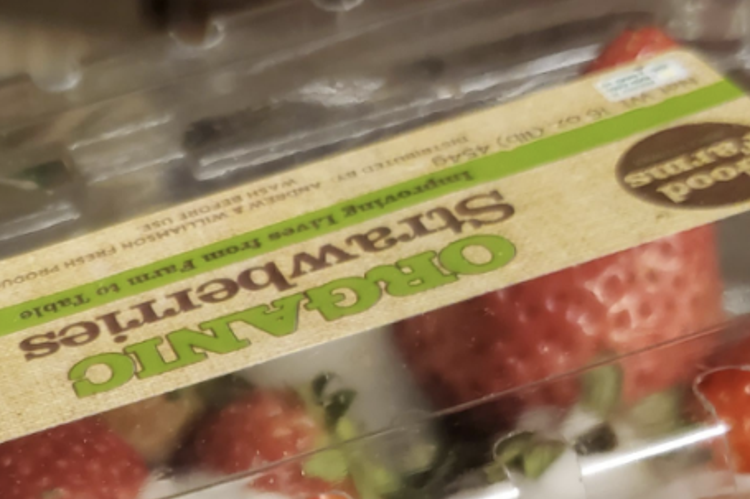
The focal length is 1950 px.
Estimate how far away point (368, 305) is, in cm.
23.7
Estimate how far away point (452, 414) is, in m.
0.23
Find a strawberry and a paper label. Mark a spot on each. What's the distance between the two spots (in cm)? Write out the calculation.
Strawberry: pixel (576, 313), depth ≈ 23.6 cm
Paper label: pixel (259, 267), depth ≈ 24.3 cm
Difference across the image ≈ 3.8 cm
Depth difference = 24.3 - 23.6 = 0.7 cm
Distance = sqrt(difference across the image^2 + depth difference^2) = sqrt(3.8^2 + 0.7^2) = 3.9 cm
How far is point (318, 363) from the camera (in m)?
0.24
